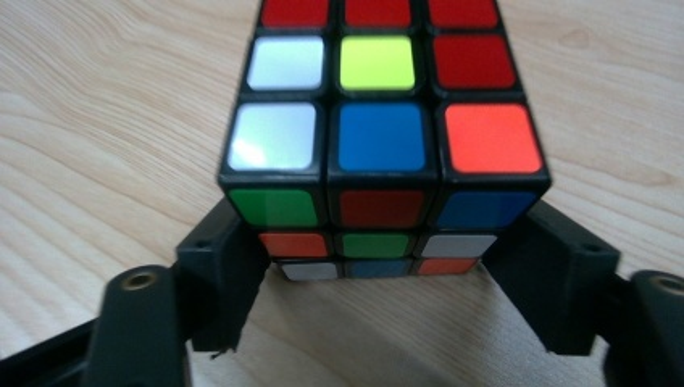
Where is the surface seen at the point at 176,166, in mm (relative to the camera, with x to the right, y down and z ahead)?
(-60, -10, 127)

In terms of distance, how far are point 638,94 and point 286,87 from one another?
15.0 cm

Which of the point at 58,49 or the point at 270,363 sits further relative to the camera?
the point at 58,49

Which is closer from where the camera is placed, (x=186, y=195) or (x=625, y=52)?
(x=186, y=195)

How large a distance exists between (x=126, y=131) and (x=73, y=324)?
0.072m

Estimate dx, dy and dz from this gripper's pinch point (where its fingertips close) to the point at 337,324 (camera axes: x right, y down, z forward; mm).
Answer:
(-10, 31, -13)

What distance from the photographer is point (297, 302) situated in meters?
0.102

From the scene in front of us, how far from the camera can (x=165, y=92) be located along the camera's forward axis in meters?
0.145

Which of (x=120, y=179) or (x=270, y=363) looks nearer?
(x=270, y=363)

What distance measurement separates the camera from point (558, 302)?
0.064 m

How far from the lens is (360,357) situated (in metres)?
0.095

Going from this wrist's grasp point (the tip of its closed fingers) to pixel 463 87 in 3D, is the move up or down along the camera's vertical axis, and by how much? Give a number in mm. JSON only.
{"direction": "up", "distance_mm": 24}

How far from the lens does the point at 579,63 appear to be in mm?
147

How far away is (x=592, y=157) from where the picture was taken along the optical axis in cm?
12.4

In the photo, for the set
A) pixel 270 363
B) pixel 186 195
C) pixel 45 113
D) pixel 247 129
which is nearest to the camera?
pixel 247 129

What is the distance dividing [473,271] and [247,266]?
0.068 metres

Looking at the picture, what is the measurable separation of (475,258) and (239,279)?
0.172 ft

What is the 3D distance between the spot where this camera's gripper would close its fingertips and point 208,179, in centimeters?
5.8

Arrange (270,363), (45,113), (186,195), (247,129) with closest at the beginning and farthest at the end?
(247,129)
(270,363)
(186,195)
(45,113)

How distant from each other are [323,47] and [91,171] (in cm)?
11.0

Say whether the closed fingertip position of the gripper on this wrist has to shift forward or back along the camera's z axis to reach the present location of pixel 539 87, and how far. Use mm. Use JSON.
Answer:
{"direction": "forward", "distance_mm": 29}

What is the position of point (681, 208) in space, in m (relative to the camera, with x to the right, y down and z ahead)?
(0.111, 0.005, 0.114)

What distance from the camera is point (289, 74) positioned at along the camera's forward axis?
2.44 inches

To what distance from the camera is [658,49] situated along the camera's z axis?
15.0 cm

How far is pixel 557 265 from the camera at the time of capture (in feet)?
0.210

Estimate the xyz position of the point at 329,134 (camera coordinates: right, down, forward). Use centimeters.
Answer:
(-0.2, -0.9, 5.6)

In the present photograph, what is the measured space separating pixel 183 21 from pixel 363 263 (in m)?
0.154
